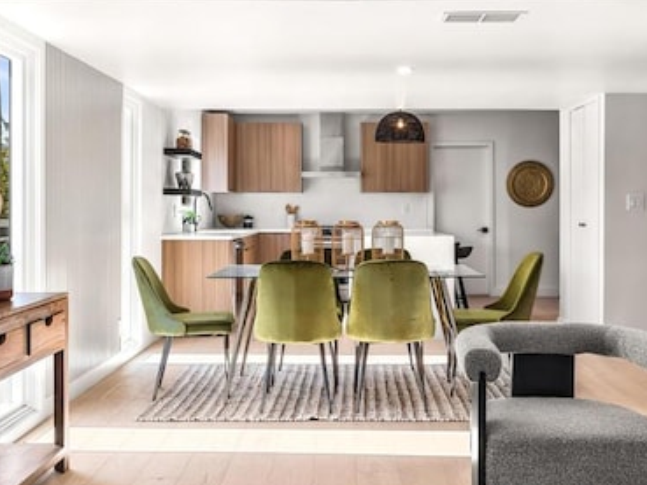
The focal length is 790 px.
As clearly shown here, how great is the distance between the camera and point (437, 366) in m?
5.68

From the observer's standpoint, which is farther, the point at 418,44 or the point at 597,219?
the point at 597,219

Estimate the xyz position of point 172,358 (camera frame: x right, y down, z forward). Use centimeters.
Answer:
(-114, 88, 608)

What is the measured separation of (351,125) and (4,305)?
22.5 feet

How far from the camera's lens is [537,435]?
7.43ft

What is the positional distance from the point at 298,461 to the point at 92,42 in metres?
2.51

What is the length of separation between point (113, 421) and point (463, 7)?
9.15 feet

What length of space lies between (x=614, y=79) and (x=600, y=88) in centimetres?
44

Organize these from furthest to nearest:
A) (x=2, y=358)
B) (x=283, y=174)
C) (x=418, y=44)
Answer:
(x=283, y=174) > (x=418, y=44) > (x=2, y=358)

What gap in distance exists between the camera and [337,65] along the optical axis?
16.8 feet

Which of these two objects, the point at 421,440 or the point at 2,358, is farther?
the point at 421,440

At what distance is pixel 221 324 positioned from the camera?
480 cm

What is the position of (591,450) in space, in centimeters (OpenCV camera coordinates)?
(75, 59, 222)

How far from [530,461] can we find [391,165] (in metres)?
7.23

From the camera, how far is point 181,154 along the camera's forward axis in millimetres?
7511

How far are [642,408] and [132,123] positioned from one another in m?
4.44

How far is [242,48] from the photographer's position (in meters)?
4.53

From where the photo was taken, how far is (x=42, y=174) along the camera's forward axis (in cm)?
428

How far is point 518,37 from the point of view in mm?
4187

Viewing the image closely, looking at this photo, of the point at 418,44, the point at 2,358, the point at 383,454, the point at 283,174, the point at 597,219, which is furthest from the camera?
the point at 283,174

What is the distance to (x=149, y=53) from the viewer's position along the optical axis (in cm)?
471

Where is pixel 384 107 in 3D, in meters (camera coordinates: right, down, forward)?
(0.59, -1.30, 7.52)

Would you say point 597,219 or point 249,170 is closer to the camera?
point 597,219
